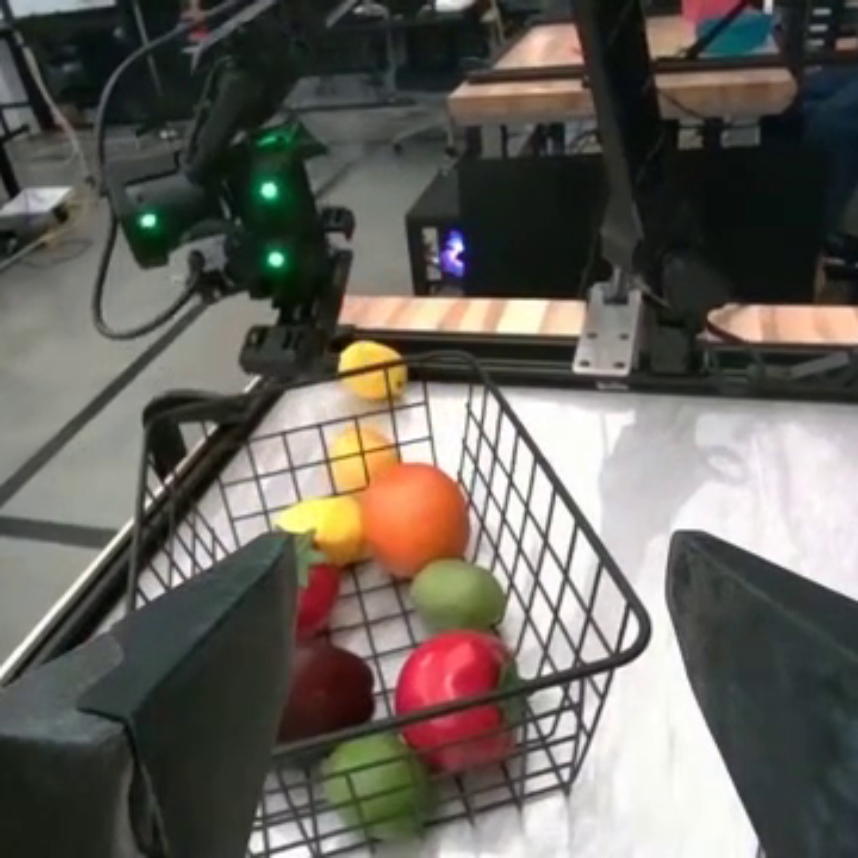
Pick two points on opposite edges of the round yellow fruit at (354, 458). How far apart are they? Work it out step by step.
Physical span ~ 5.5 cm
Edges: (331, 475), (386, 437)
Span in pixels = sqrt((386 - 331)**2 + (475 - 437)**2) = 67 px
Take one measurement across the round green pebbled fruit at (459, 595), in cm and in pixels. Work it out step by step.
Physical span ~ 5.7 cm
Edges: (411, 595), (506, 595)
Span in pixels = 506 - 411 = 95 px
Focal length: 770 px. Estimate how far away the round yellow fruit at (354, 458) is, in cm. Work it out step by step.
Distance from the camera = focal length * physical span / span in pixels = 770 * 5.5 / 67 = 63.2 cm
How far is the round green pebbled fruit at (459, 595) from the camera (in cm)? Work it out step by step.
Distance from the camera = focal length * physical span / span in pixels = 770 * 5.7 / 95 = 46.2 cm
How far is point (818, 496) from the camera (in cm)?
55.1
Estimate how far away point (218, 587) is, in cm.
8.5
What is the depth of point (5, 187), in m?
4.498
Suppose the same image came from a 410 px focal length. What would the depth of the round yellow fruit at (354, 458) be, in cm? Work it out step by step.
Distance from the camera = focal length * physical span / span in pixels = 410 * 5.5 / 67 = 33.7 cm
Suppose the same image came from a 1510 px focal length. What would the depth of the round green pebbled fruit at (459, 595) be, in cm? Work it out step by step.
Distance from the camera = focal length * physical span / span in pixels = 1510 * 5.7 / 95 = 90.6 cm
